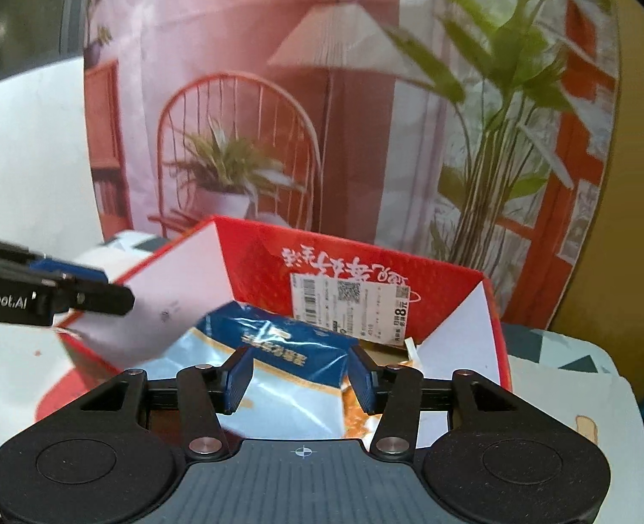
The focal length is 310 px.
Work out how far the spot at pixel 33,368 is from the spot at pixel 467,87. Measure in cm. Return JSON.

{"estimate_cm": 71.0}

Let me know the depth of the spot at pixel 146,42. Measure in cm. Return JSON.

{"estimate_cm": 50.9}

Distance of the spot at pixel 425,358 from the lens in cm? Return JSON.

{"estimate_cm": 29.4}

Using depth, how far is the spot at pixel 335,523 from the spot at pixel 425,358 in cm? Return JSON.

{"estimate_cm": 28.2}

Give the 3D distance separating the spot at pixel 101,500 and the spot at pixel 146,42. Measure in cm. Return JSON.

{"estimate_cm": 80.3}

